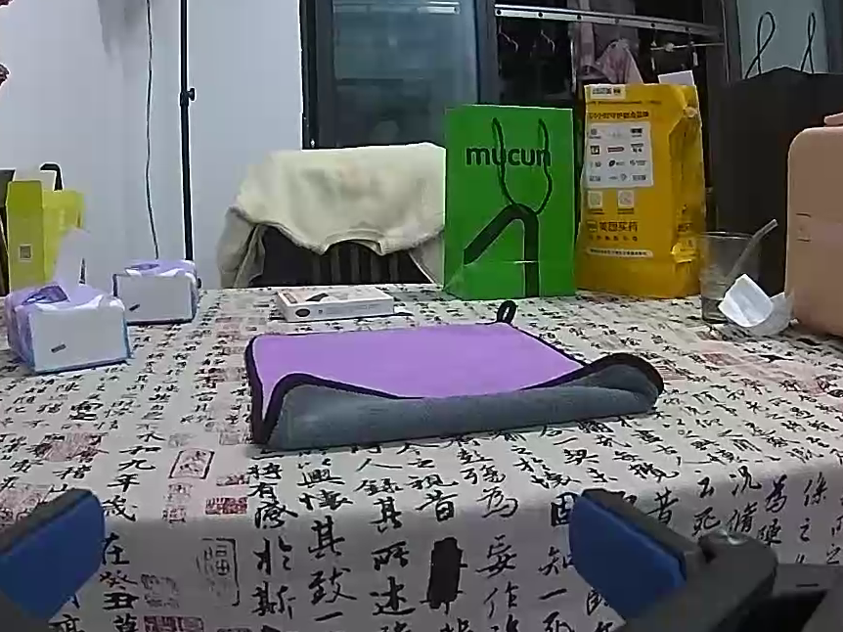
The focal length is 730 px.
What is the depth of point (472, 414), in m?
0.477
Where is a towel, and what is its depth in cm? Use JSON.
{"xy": [377, 195], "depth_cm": 182.2}
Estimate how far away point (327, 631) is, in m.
0.374
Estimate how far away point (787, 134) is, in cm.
77.5
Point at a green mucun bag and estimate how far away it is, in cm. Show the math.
Pixel: (508, 156)
Endpoints: (445, 202), (575, 202)
Apparent size = 575 - 445 = 130 px
Actual size ~ 18.6 cm
Distance = focal length * actual size / apparent size = 730 * 18.6 / 130 = 104.4 cm
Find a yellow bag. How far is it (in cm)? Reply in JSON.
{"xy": [643, 182], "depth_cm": 95.8}
